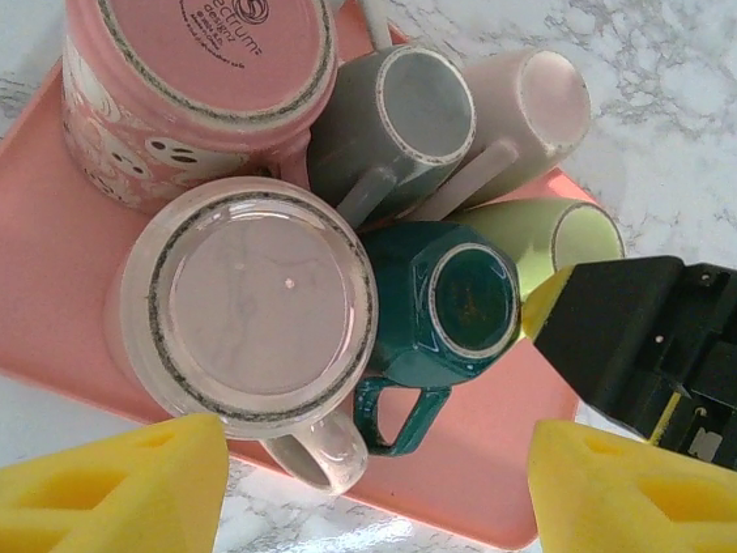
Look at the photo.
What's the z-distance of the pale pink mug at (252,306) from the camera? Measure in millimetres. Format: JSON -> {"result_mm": 159}
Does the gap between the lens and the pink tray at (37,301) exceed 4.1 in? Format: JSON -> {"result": true}
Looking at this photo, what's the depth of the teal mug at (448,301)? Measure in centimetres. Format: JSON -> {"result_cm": 20.1}
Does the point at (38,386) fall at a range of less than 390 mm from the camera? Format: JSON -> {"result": true}
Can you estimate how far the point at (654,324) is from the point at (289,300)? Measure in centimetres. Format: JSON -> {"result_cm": 12.4}
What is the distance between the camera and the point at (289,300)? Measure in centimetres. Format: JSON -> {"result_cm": 16.4}
